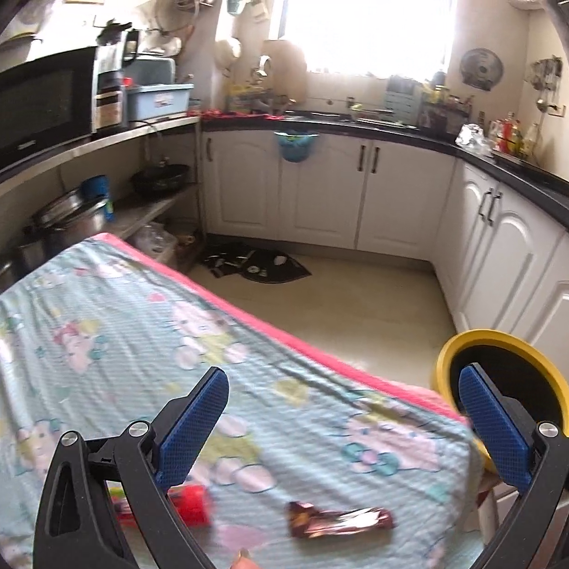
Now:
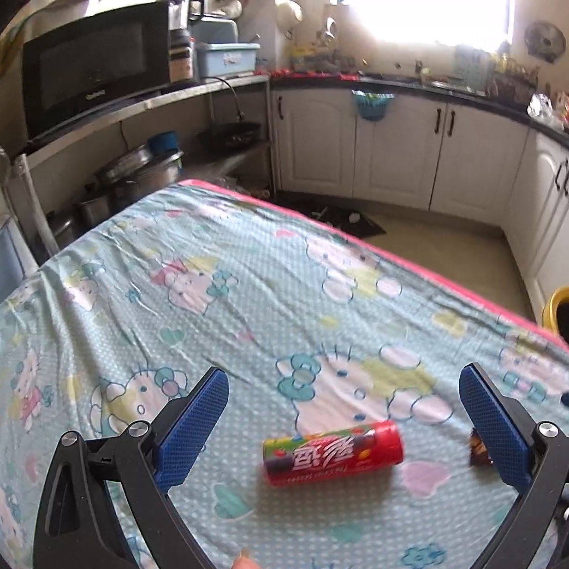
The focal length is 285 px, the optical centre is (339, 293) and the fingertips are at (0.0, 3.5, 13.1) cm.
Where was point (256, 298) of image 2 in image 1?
[121, 363]
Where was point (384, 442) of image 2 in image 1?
[188, 505]
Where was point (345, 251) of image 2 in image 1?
[206, 315]
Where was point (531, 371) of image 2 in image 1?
[383, 441]
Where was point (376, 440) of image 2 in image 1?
[182, 502]
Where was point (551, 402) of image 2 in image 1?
[405, 475]
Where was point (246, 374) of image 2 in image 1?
[108, 431]
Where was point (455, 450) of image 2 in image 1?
[275, 520]
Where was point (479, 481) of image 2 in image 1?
[301, 551]
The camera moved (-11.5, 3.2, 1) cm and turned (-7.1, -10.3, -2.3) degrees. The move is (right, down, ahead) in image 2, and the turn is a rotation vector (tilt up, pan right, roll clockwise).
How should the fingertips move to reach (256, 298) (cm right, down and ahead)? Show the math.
In image 1: (121, 363)
Lens distortion: too large to triangulate
Depth ≈ 28.2 cm
Right of the camera ≈ -8.5 cm
Down from the camera ≈ 0.5 cm
Offset = (right, down, depth) - fingertips = (-8.5, 0.5, 28.2) - (0.0, 3.5, 13.1) = (-8.5, -3.0, 15.1) cm
Is that point where the fingertips would close? no
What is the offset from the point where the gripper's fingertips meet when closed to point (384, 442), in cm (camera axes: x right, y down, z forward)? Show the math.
In image 1: (188, 505)
Lens distortion: too large to triangulate
Depth ≈ 16.7 cm
Right of the camera ≈ 3.0 cm
Down from the camera ≈ 9.8 cm
Offset = (right, down, depth) - fingertips = (3.0, 9.8, 16.7) - (0.0, 3.5, 13.1) = (3.0, 6.3, 3.6) cm
Is that point where the fingertips would close? no
